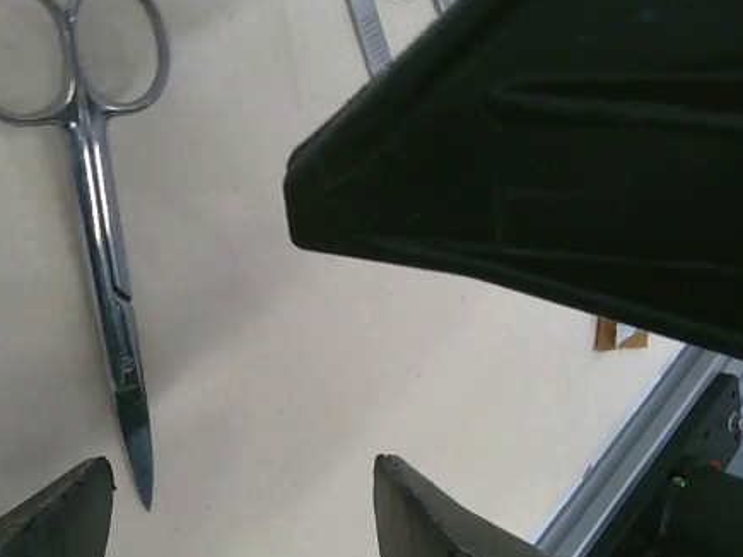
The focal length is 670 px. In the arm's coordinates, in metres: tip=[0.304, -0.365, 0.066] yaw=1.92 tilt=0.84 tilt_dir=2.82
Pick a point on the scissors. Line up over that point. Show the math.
Scissors: at (82, 110)
Where the gripper would land: (149, 411)
Offset right in the picture ≈ -0.016 m
Offset up in the picture ≈ 0.078 m
Picture right, in the arm's axes = (cos(yaw), sin(yaw)) = (cos(1.92), sin(1.92)) = (-0.342, 0.940)
Picture up, in the arm's axes = (-sin(yaw), cos(yaw)) = (-0.940, -0.342)
Move = offset right · picture right + offset up · picture up = -0.016 · (-0.342, 0.940) + 0.078 · (-0.940, -0.342) = (-0.068, -0.042) m
New position = tip + move = (0.304, -0.365) + (-0.068, -0.042) = (0.236, -0.407) m
Length of the move = √((-0.068)² + (-0.042)²) = 0.080 m
Lined up already (within 0.02 m)? 0.080 ≥ 0.02, so no
